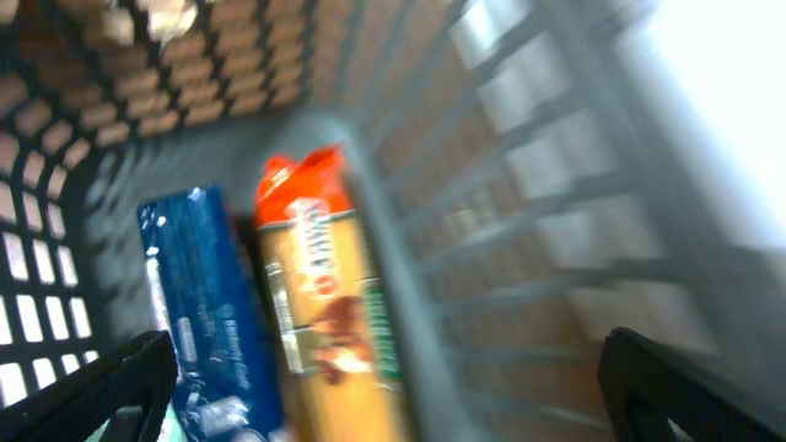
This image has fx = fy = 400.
in-plane offset from the gripper axis to the blue packet seen at 225,398 (metres; positive means right and down) ... (-0.09, +0.10)
end effector advance needed to reach the blue packet seen at 225,398 (metres) ... 0.08
